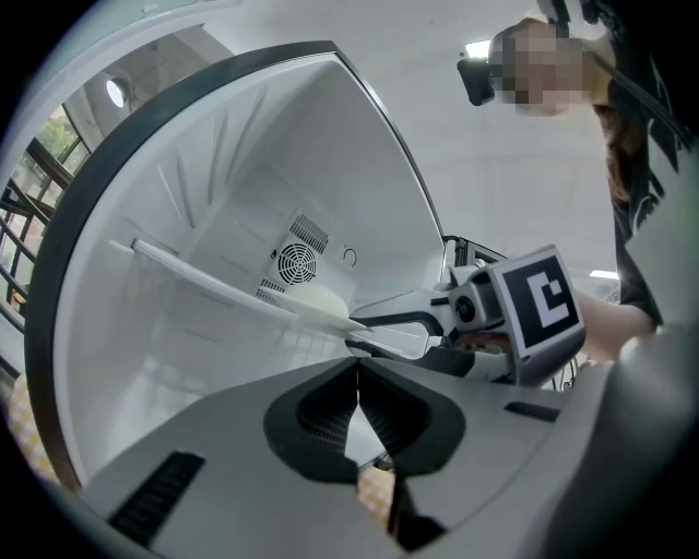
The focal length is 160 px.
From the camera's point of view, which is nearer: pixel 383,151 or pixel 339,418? Pixel 339,418 is in front.
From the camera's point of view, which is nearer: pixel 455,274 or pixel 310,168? Pixel 455,274 is in front.
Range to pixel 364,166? It's about 21.4 centimeters away.
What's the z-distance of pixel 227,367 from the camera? 21.5 centimeters from the camera.
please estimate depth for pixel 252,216 About 24.2 centimeters.
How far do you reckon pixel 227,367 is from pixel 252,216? Looks like 25.4 centimeters.
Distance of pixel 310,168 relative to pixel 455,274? My estimate is 26.3 centimeters.
